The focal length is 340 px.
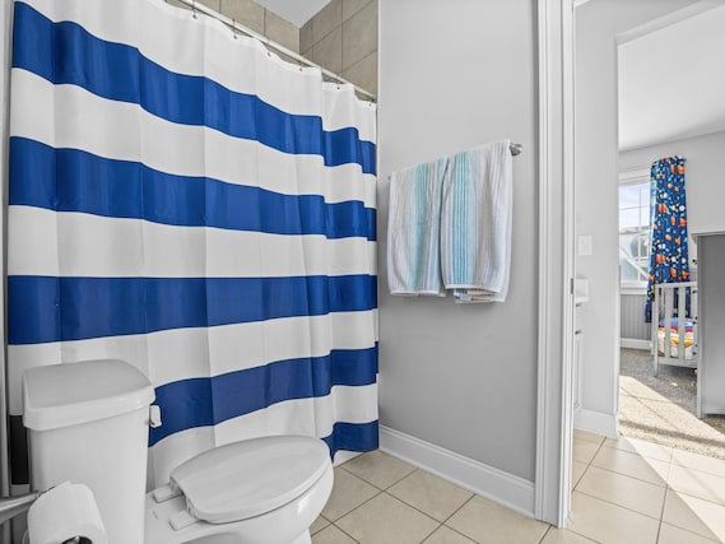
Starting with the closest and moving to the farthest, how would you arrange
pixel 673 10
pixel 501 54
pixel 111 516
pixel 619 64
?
pixel 111 516 < pixel 501 54 < pixel 673 10 < pixel 619 64

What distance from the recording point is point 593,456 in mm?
1777

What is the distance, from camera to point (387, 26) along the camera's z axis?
1759 millimetres

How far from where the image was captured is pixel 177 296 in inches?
43.8

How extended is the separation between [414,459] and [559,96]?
163 centimetres

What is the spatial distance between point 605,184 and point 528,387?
147cm

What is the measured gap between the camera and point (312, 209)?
1.50 meters

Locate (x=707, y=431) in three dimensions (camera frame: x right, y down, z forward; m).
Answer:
(1.96, 0.91, 2.03)

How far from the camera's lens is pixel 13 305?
793 mm

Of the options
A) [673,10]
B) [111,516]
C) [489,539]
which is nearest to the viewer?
[111,516]

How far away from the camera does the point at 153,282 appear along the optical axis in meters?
1.06

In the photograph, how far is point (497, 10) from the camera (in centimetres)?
140

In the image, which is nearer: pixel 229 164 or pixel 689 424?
pixel 229 164

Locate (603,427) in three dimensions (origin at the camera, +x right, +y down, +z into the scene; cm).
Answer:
(137, 89, 202)

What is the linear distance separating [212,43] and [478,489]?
2.00m

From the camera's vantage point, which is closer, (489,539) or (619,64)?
(489,539)

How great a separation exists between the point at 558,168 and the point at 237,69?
1239 millimetres

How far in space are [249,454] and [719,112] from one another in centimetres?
509

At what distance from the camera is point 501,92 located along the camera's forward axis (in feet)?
4.58

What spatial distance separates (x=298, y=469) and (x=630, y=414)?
2.39 meters

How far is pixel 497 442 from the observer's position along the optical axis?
1.40 meters

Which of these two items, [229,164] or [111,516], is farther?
[229,164]

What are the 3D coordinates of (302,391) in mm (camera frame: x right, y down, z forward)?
(-256, 508, 1449)
